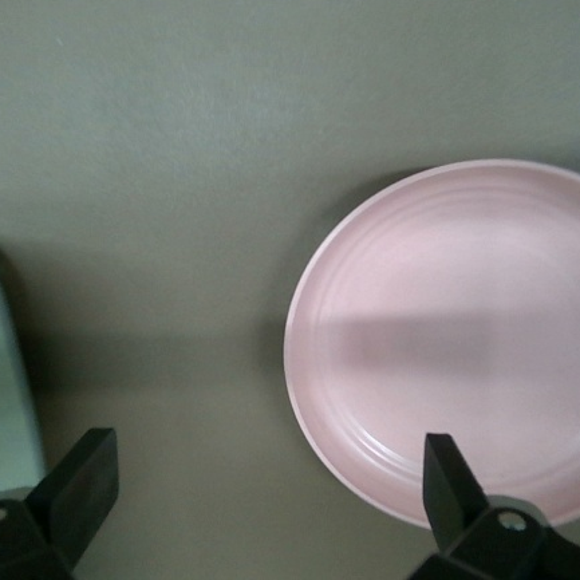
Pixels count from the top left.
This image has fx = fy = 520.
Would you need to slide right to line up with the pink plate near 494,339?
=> yep
